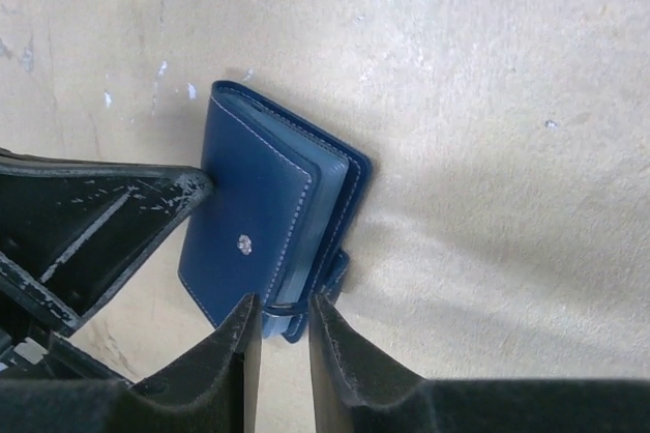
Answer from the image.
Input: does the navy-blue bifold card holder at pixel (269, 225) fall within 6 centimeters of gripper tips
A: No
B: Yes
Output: B
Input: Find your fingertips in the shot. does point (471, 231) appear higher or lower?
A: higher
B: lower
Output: A
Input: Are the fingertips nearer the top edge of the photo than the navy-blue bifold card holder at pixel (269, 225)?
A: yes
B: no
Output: B
